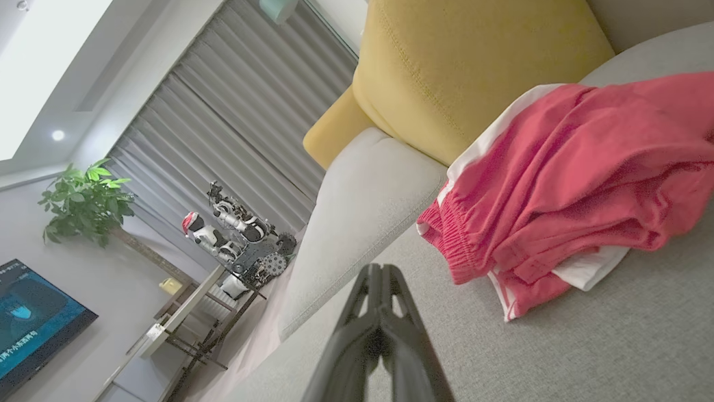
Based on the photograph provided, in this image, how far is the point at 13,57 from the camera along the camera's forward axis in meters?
2.372

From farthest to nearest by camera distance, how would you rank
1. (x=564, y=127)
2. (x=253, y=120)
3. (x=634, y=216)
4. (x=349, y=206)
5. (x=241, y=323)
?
1. (x=253, y=120)
2. (x=241, y=323)
3. (x=349, y=206)
4. (x=564, y=127)
5. (x=634, y=216)

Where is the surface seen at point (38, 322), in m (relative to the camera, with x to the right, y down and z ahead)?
(-2.131, 0.807, 2.225)

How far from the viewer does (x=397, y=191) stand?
770 millimetres

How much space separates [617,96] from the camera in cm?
20.5

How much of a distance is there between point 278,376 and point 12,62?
3151 millimetres

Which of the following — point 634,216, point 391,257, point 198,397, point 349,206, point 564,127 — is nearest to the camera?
point 634,216

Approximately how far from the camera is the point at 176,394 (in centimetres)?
254.7

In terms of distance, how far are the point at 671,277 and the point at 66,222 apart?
3834mm

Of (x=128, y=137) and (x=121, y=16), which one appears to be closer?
(x=121, y=16)

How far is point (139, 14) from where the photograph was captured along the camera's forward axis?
3.123m

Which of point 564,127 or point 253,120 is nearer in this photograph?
point 564,127

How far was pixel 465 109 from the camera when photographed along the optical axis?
584mm

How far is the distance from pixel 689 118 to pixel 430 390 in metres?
0.254

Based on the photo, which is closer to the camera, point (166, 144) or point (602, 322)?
point (602, 322)

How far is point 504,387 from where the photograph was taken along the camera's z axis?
0.623 feet

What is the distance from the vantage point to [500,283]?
248 millimetres

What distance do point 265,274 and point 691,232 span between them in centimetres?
309.7

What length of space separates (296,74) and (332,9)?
1.025 meters

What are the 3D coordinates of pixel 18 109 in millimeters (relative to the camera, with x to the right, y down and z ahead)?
(-2531, -685, 2674)

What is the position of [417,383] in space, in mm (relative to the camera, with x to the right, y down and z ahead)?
(11, 34, 59)

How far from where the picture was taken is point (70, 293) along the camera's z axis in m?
2.612

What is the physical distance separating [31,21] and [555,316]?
3.289 metres
